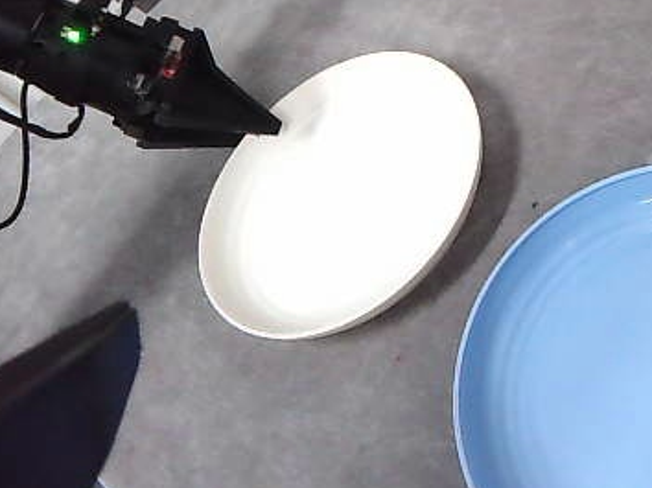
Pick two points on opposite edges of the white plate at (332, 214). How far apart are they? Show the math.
Actual size ≈ 19.4 cm
Edge pixels: (229, 321), (455, 74)
Size in the image = sqrt((455 - 229)^2 + (321 - 74)^2) = 335 px
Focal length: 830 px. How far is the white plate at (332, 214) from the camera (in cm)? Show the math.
Distance = focal length * actual size / size in the image = 830 * 19.4 / 335 = 48.1 cm
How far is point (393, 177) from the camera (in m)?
0.502
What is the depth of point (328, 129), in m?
0.559
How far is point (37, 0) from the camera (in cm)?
45.6
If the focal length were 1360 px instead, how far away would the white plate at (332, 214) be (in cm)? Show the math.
Distance = focal length * actual size / size in the image = 1360 * 19.4 / 335 = 78.8 cm
